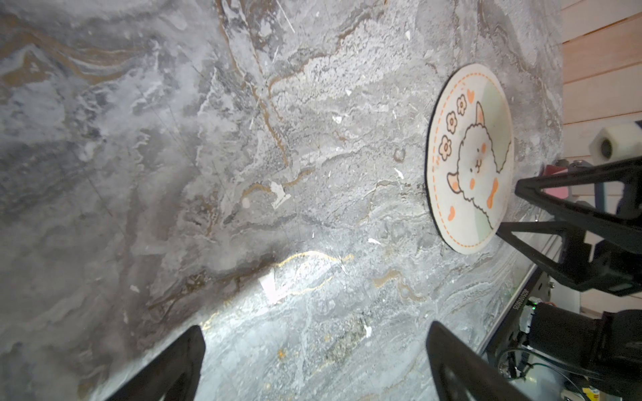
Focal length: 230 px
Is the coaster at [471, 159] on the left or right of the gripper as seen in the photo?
right
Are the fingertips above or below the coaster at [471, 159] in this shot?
below
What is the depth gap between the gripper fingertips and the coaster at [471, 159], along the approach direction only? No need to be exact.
6 in
